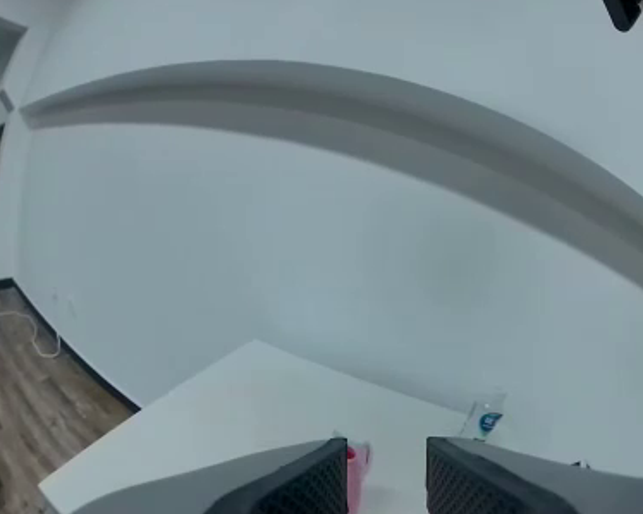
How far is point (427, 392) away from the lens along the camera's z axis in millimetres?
623

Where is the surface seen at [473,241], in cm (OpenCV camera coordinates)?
(38.1, -5.3, 59.4)

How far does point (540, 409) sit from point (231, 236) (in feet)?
3.62

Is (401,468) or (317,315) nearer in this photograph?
(401,468)

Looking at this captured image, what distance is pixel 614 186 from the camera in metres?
0.37

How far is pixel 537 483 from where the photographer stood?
3.8 centimetres

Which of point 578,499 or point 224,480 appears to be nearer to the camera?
point 578,499

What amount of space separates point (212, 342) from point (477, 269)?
0.88 metres

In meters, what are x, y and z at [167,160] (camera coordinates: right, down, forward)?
(-0.571, -0.365, 0.945)

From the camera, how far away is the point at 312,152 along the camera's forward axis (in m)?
0.75

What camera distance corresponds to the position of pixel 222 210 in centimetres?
84.9

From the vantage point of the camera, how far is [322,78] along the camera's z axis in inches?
24.78

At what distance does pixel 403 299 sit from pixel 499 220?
33.1cm

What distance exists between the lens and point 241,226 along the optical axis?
823 millimetres

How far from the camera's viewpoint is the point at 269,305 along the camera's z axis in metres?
0.79

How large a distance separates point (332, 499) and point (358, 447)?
0.40 metres

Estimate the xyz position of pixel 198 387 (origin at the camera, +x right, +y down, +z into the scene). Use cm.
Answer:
(-26.5, 25.3, 48.8)

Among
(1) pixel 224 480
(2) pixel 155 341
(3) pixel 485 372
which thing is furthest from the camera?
(2) pixel 155 341

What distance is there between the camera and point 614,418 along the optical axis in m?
0.39

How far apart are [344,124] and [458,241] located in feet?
1.46

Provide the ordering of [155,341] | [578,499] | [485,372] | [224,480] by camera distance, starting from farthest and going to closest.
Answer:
[155,341], [485,372], [224,480], [578,499]

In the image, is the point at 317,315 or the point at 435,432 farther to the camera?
the point at 317,315

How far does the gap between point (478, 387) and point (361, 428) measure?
0.38 meters
